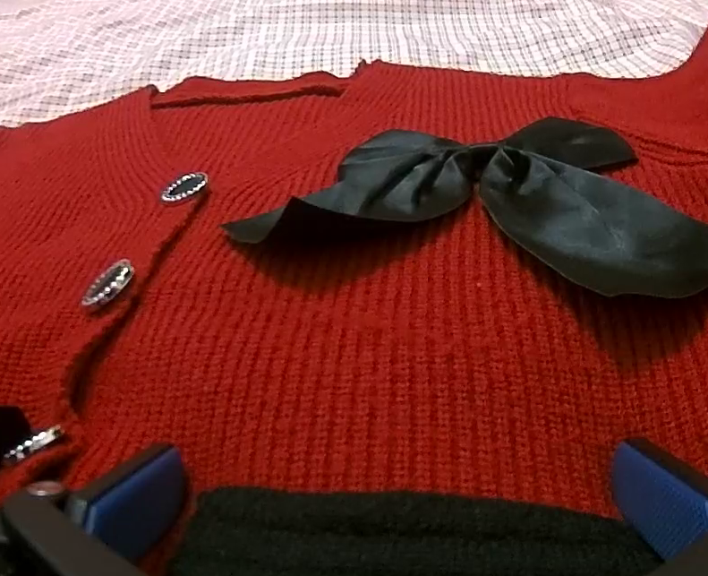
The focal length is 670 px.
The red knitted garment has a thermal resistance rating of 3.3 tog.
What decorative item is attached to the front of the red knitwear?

A dark satin bow

So how far away from us is the spot at pixel (276, 544) in this picture, in mm?

about 112 mm

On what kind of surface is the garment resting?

The garment is resting on a light-coloured cloth with a checked pattern.

Ranking the bow @ (497, 197) and the spot at pixel (163, 47) by distance from the camera, which comes out farther?

the spot at pixel (163, 47)

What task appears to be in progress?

Handling or folding a garment

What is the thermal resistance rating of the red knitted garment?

The red knitted garment has a thermal resistance rating of 3.3 tog.

Measure the spot at pixel (174, 571) to the bow @ (497, 197), straight line. [mm]

about 151 mm

Checking: how far is the black hem @ (407, 546) from my camera right now, in mm?

about 110 mm

